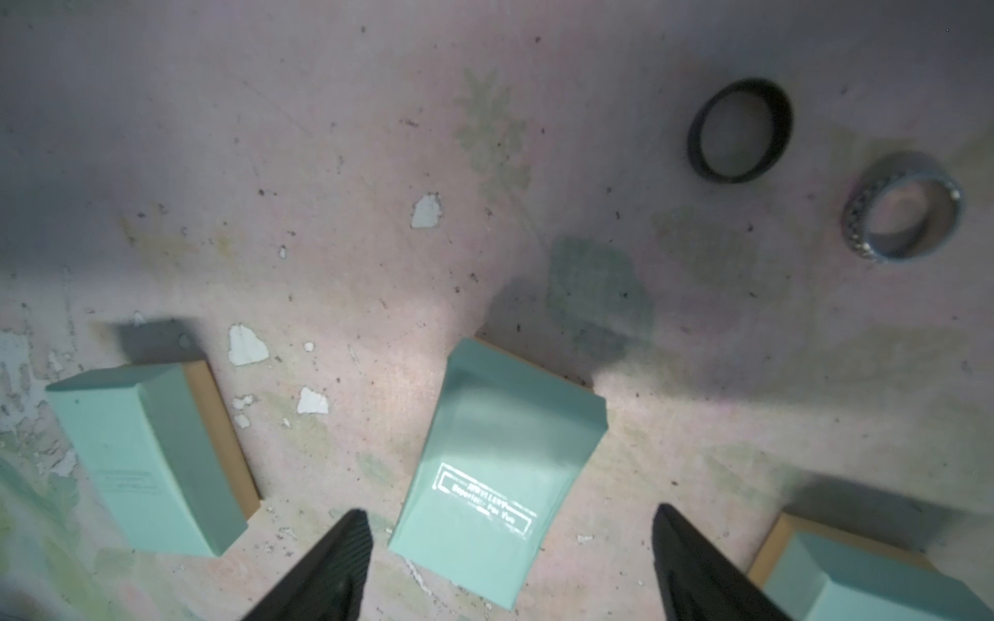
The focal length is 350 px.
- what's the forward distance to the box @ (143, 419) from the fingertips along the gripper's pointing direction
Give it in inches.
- 1.6 in
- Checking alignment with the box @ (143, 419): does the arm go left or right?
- left
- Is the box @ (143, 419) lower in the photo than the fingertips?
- no
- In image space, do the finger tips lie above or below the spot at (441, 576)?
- above
